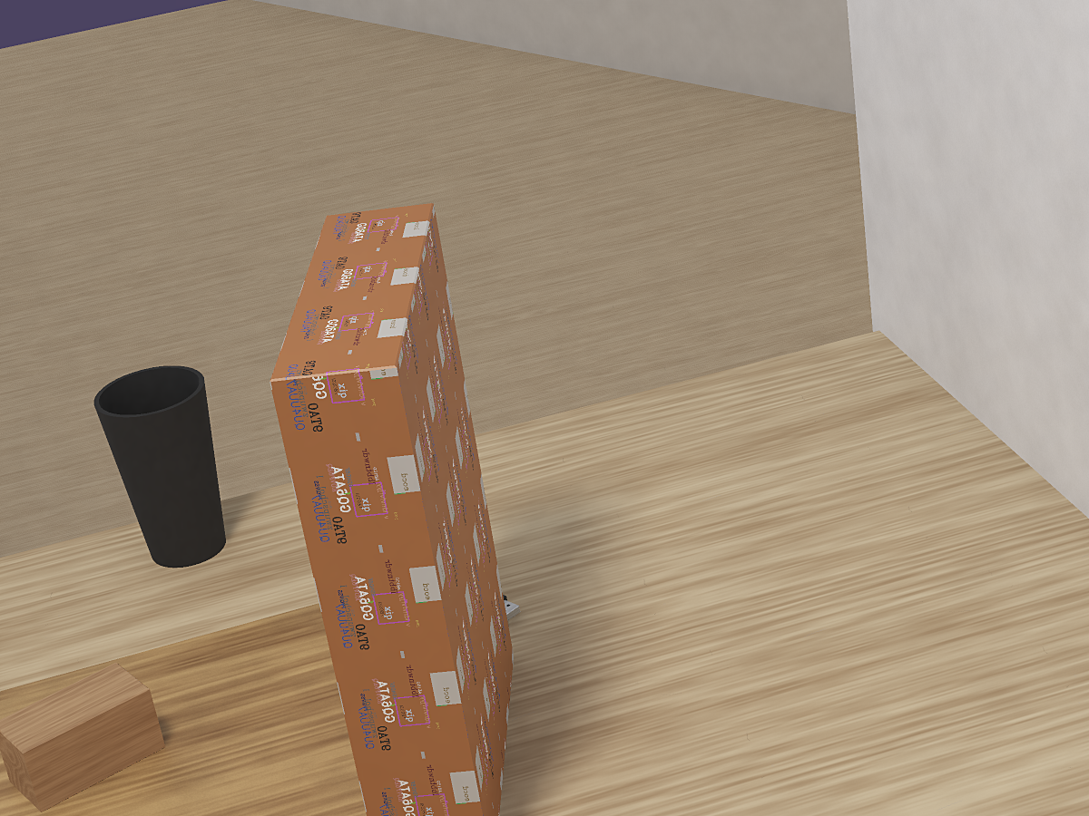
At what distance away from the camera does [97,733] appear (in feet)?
3.635

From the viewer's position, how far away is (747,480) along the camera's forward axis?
1.307 m

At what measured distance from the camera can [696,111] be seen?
13.793 ft

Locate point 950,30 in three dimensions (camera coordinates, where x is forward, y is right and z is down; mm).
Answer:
(1229, 235, -219)

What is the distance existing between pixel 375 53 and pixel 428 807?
13.145ft

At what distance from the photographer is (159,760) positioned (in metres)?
1.128

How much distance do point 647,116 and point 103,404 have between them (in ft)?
9.934

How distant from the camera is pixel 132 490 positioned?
1.288 metres

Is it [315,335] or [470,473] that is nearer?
[315,335]

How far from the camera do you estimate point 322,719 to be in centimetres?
114.1

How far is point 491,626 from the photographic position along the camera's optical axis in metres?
1.091

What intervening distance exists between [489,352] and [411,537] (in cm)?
242.9

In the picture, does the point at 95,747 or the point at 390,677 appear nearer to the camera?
the point at 390,677

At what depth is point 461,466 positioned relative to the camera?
3.428 feet

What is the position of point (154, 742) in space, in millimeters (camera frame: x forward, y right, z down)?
(1132, -208, 178)

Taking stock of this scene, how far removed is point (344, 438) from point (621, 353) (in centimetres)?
238.6

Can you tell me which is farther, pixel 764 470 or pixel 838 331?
pixel 838 331
